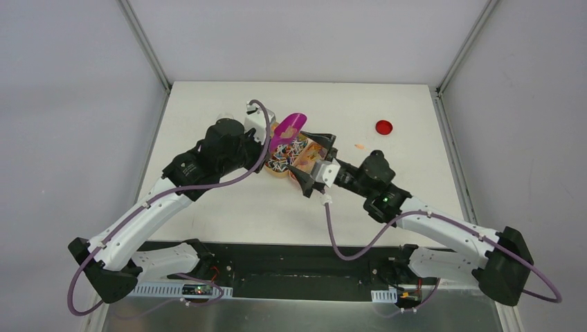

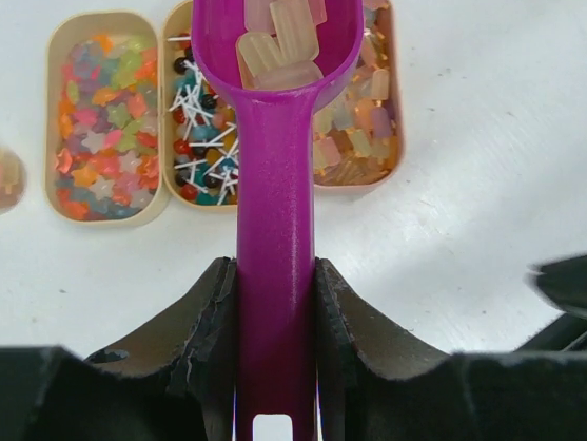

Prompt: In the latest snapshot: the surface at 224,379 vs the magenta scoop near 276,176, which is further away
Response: the magenta scoop near 276,176

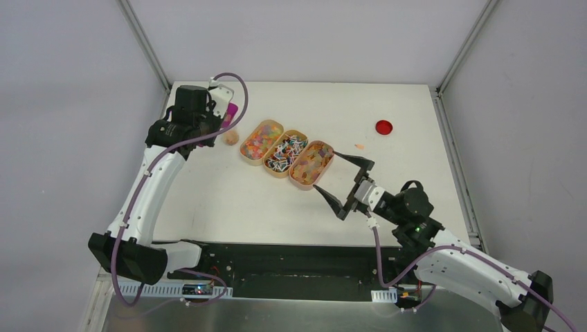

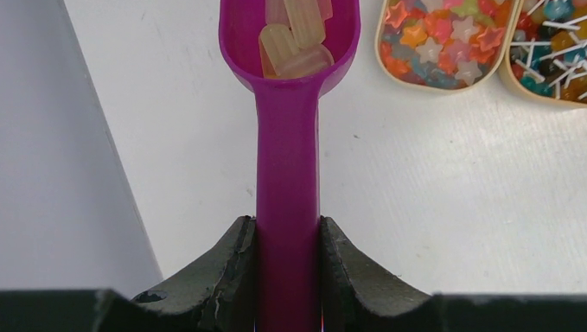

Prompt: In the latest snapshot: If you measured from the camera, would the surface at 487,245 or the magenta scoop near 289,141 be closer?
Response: the magenta scoop near 289,141

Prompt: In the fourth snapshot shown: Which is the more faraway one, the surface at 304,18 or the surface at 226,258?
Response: the surface at 304,18

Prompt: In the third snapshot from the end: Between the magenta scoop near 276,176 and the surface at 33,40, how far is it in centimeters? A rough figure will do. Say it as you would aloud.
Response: forty-three centimetres

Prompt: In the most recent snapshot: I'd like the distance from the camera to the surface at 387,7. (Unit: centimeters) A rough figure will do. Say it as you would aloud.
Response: thirty-three centimetres

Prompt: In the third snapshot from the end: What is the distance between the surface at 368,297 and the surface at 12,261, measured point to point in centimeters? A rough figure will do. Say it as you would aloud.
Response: thirty-three centimetres

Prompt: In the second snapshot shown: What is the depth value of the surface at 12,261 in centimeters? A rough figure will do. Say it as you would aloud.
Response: forty-one centimetres

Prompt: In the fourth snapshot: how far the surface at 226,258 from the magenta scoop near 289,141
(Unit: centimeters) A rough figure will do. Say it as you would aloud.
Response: five centimetres

